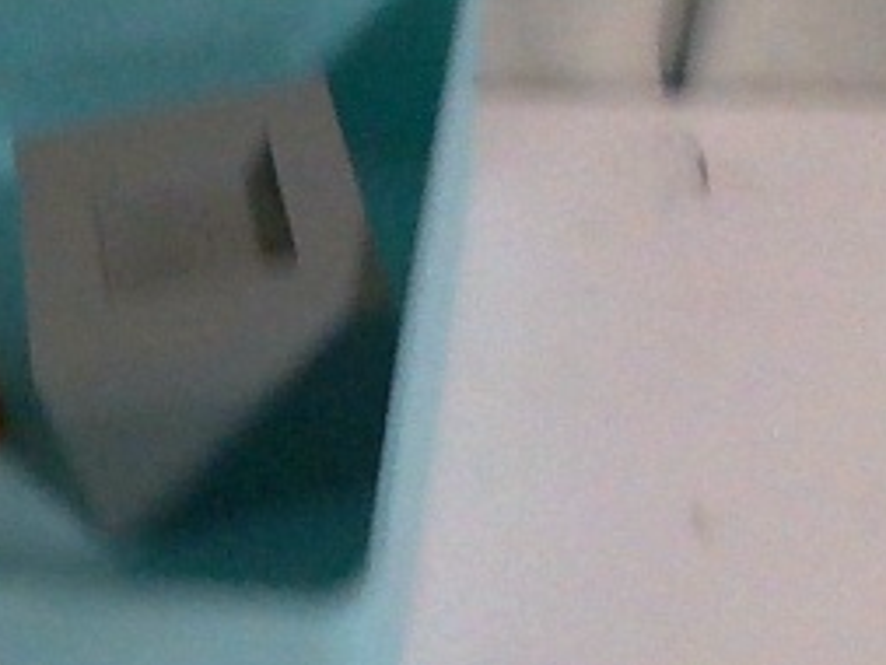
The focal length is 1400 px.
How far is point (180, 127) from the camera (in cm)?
41.4
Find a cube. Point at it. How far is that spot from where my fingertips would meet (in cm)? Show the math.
Where the fingertips would meet: pixel (500, 655), depth ≈ 10.0 cm
Cube: pixel (204, 292), depth ≈ 36.8 cm
Forward = object depth - fingertip depth = 36.8 - 10.0 = 26.8 cm
Right of the fingertips ≈ -5.7 cm
Down from the fingertips ≈ -3.6 cm
Distance = √(forward² + right² + down²) = √(26.8² + (-5.7)² + (-3.6)²) = 27.6 cm
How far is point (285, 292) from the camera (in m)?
0.366
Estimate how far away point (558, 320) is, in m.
0.456
